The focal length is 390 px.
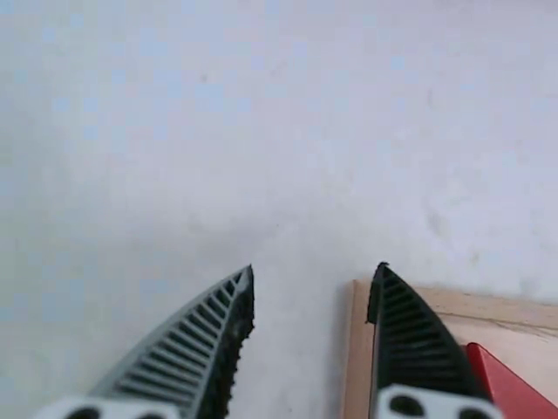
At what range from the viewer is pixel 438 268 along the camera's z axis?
0.598ft

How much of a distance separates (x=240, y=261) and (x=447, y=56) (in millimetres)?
159

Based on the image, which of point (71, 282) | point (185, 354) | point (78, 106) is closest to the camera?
point (185, 354)

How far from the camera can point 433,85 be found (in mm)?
211

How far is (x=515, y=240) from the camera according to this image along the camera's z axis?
0.189 m

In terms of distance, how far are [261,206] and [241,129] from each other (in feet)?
0.134

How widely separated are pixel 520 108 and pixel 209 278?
0.185 m

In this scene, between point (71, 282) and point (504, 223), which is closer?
point (71, 282)

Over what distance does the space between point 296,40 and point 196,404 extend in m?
0.188

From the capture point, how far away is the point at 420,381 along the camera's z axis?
3.24 inches

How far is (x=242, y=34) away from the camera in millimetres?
210

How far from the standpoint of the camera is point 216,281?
17.2 centimetres

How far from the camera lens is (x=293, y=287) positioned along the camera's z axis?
17.4 centimetres

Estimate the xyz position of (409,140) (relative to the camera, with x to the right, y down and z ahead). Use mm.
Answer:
(66, -37, 200)

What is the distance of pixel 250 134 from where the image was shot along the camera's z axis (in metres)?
0.194

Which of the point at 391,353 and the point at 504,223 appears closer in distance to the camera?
the point at 391,353

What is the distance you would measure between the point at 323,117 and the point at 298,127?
1.4 cm

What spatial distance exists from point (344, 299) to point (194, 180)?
8.8 cm

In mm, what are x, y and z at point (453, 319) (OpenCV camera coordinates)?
(77, 47, 175)

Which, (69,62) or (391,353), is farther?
(69,62)

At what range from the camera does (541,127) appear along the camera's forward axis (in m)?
0.209

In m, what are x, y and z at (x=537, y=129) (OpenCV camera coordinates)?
(0.136, -0.044, 0.208)

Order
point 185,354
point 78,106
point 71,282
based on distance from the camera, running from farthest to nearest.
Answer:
1. point 78,106
2. point 71,282
3. point 185,354
